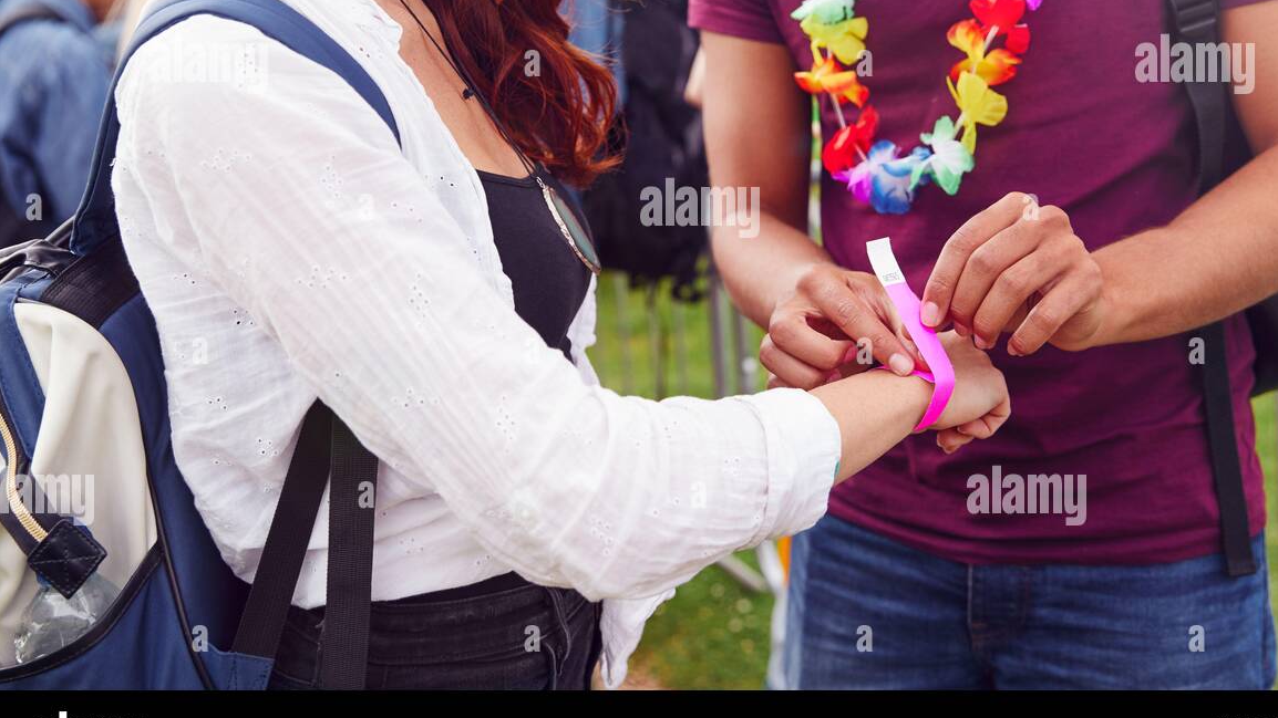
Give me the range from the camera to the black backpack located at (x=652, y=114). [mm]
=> 2540 millimeters
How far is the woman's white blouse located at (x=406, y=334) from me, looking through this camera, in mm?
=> 1083 millimeters
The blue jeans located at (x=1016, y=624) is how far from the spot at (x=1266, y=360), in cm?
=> 30.1 centimeters
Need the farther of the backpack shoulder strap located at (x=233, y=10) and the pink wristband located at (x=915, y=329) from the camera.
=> The pink wristband
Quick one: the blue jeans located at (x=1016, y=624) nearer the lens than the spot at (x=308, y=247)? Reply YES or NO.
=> NO
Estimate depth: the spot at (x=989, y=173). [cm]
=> 148.4 centimeters
